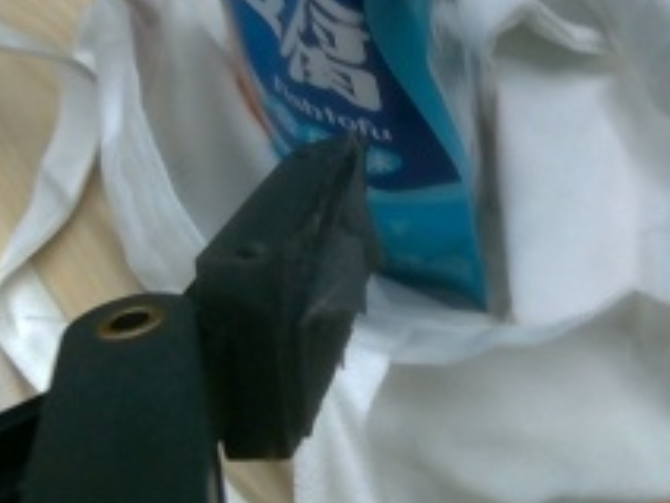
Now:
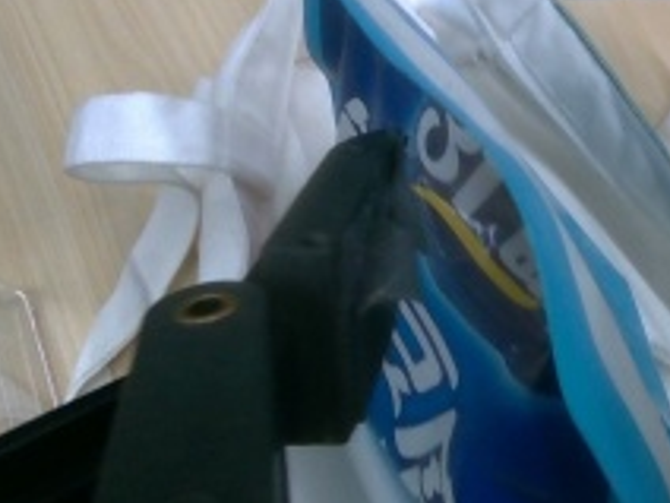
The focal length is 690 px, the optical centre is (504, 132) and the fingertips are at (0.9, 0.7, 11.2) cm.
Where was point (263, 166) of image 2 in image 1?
out of view
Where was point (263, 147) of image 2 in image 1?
out of view
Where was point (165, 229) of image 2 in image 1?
[72, 131]
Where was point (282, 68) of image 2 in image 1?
out of view
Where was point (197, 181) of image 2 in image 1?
[93, 68]
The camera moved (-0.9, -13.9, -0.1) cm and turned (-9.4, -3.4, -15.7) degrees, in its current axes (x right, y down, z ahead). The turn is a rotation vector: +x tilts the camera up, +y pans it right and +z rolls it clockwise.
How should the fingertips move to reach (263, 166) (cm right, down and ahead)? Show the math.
In image 1: out of view, so can't triangulate
Depth by eye ≈ 24.6 cm
Right of the camera = (x - centre x) · depth / focal length = (263 - 504) · 24.6 / 690 = -8.6 cm
Down from the camera = (y - centre y) · depth / focal length = (166 - 132) · 24.6 / 690 = 1.2 cm
Offset = (right, down, depth) - fingertips = (-8.6, 1.2, 24.6) - (0.9, 0.7, 11.2) = (-9.5, 0.5, 13.4) cm
Would closing now pinch that exact spot? no
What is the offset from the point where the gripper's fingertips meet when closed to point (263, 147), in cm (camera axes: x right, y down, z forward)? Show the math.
In image 1: out of view, so can't triangulate
Depth by eye ≈ 25.0 cm
Right of the camera = (x - centre x) · depth / focal length = (263 - 504) · 25.0 / 690 = -8.7 cm
Down from the camera = (y - centre y) · depth / focal length = (147 - 132) · 25.0 / 690 = 0.5 cm
Offset = (right, down, depth) - fingertips = (-8.7, 0.5, 25.0) - (0.9, 0.7, 11.2) = (-9.6, -0.2, 13.8) cm
Would closing now pinch that exact spot? no
